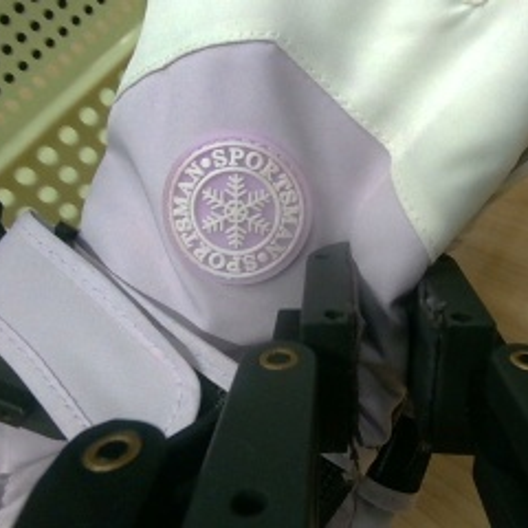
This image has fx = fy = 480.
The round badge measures 2.9 cm across.
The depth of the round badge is 9.4 cm.
